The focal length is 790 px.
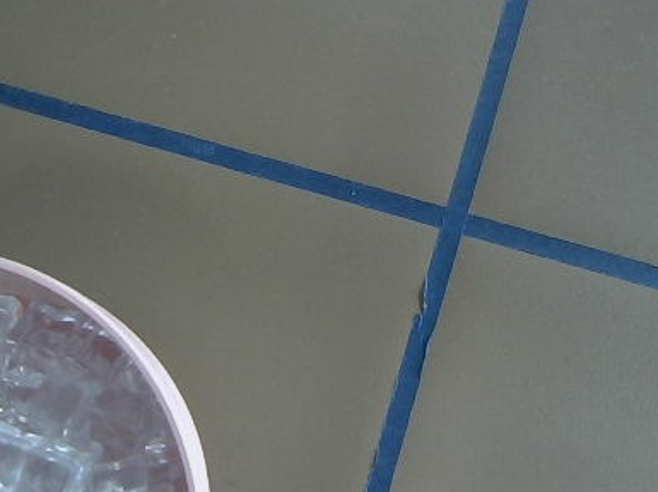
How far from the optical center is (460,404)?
352 mm

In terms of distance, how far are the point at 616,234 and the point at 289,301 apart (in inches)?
5.90

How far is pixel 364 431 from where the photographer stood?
356 mm

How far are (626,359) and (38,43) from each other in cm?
31.3

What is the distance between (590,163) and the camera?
0.351 meters

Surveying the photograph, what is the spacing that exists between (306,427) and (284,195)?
105 mm

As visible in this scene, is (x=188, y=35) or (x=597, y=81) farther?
(x=188, y=35)

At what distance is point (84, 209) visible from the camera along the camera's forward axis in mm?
378

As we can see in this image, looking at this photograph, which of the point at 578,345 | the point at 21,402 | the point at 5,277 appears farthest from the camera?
the point at 578,345

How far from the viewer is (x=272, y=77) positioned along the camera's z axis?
371mm

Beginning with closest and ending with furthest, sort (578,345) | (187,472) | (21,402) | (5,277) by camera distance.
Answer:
(187,472) → (5,277) → (21,402) → (578,345)

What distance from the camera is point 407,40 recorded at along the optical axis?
364 millimetres

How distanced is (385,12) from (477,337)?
0.157m

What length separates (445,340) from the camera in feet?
1.162

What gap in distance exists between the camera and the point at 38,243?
0.380 m

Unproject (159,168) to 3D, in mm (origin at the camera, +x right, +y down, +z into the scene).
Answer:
(-80, -37, 375)

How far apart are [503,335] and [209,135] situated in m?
0.164

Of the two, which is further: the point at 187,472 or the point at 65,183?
the point at 65,183

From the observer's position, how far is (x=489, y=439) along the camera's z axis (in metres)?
0.349

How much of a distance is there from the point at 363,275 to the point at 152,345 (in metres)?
0.101

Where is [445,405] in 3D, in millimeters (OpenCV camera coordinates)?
(52, 70, 353)

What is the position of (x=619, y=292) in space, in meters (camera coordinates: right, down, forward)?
(0.129, 0.021, 0.346)
